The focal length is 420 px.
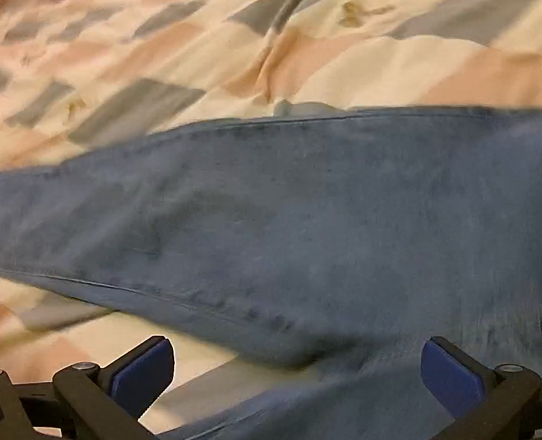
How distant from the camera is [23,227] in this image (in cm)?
50.7

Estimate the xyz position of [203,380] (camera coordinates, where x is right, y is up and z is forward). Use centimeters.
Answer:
(-5.4, -12.4, 31.6)

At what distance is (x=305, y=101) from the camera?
0.46 meters

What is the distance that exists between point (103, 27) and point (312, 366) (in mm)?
800

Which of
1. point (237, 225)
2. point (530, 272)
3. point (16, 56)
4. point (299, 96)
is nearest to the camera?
point (530, 272)

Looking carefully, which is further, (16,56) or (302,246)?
(16,56)

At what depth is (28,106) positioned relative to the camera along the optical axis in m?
0.70

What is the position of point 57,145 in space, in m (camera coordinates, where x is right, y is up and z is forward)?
(-0.326, 0.115, 0.591)

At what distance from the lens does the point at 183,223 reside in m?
0.41

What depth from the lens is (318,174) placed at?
1.265ft

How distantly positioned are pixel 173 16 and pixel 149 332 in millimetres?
566

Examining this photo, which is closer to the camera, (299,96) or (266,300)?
(266,300)

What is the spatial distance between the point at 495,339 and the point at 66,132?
0.63 meters

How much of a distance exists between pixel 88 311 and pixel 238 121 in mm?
253

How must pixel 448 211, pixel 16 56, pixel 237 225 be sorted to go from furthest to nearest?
pixel 16 56 > pixel 237 225 > pixel 448 211

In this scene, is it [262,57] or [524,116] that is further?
[262,57]

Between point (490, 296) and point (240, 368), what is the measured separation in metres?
0.19

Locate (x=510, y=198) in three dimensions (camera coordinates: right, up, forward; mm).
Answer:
(182, 18, 291)

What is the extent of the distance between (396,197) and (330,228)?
61mm

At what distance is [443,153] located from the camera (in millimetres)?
351

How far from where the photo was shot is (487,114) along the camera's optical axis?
0.36 m

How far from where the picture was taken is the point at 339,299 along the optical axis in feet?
0.99

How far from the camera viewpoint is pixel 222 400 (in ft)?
0.97
